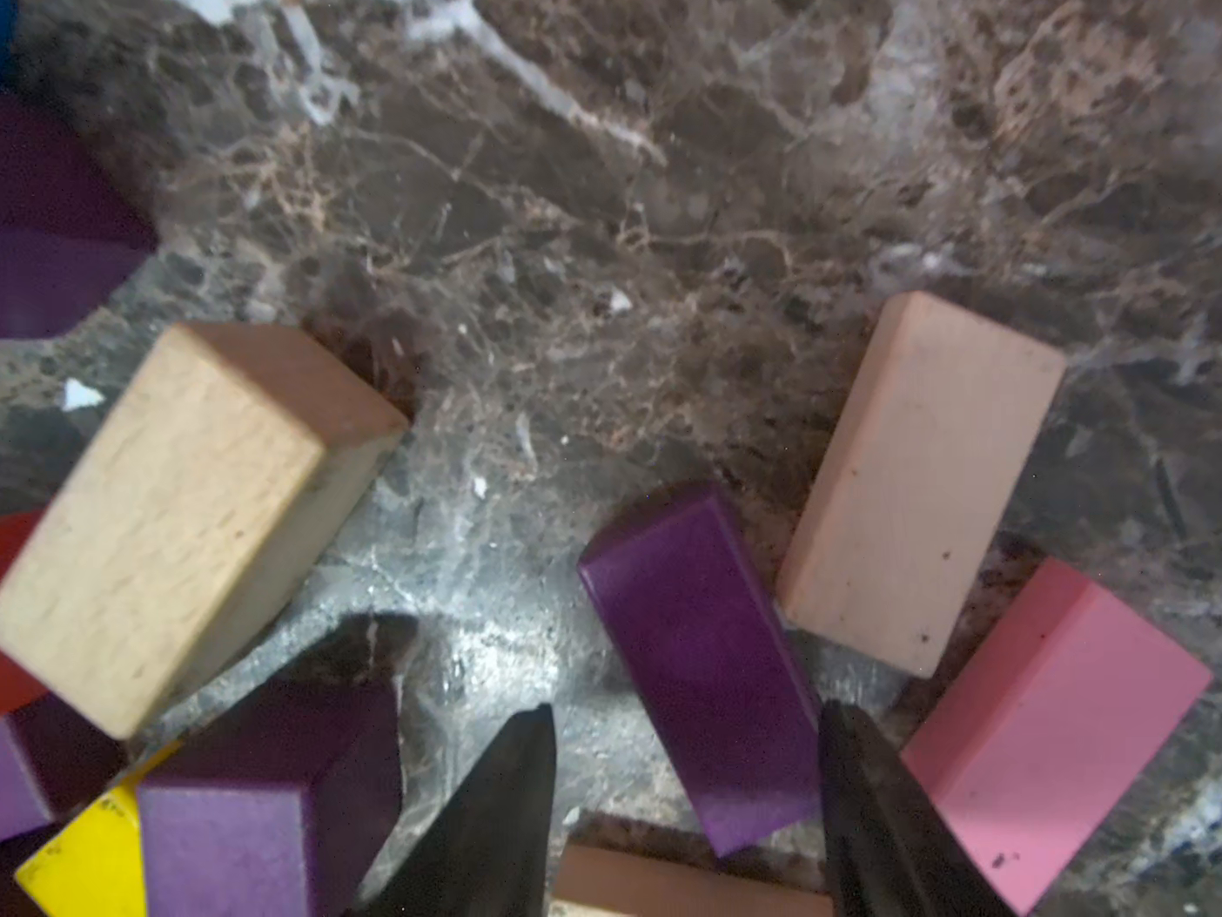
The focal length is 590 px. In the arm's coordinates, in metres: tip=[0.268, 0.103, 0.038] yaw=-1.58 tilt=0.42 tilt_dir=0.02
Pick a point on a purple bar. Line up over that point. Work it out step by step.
Purple bar: pixel (701, 650)
Going straight down, the gripper lands at: (682, 717)
Error right in the image ≈ 0.004 m
Error up in the image ≈ 0.011 m
Image right, in the arm's axes = (cos(yaw), sin(yaw)) = (cos(-1.58), sin(-1.58)) = (-0.009, -1.000)
Image up, in the arm's axes = (-sin(yaw), cos(yaw)) = (1.000, -0.009)
Move = error right * image right + error up * image up = 0.004 * (-0.009, -1.000) + 0.011 * (1.000, -0.009) = (0.011, -0.004) m
Goal = tip + move = (0.268, 0.103) + (0.011, -0.004) = (0.279, 0.099) m
Distance to move = sqrt(0.011^2 + (-0.004)^2) = 0.012 m
Already lined up (within 0.02 m)? 0.012 < 0.02, so yes
